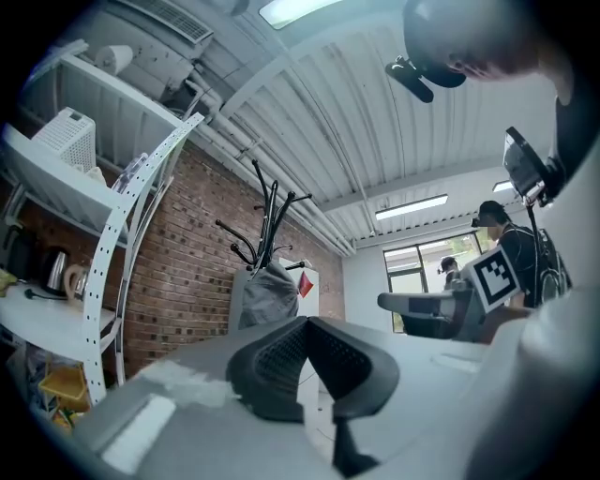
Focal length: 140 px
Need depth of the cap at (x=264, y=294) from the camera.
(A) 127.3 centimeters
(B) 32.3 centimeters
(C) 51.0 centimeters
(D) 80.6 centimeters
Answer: (B)
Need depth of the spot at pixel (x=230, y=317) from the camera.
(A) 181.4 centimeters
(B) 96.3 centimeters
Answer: (B)
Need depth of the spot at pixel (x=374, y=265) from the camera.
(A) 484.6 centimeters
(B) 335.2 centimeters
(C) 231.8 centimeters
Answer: (B)
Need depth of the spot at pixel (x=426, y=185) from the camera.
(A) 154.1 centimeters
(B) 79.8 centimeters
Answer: (A)
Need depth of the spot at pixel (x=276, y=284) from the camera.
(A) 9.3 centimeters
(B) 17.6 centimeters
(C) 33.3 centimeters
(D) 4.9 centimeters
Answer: (C)
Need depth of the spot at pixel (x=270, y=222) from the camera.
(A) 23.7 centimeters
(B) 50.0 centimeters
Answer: (B)
